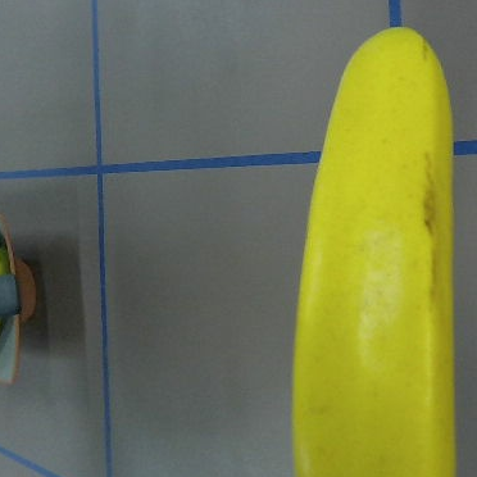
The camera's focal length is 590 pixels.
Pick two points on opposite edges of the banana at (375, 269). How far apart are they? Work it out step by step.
Actual size ≈ 3.8 cm
Edge pixels: (303, 269), (451, 269)
Apparent size = 451 − 303 = 148 px
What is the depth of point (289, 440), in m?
0.535
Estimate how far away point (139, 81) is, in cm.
64.8
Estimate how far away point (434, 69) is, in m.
0.180
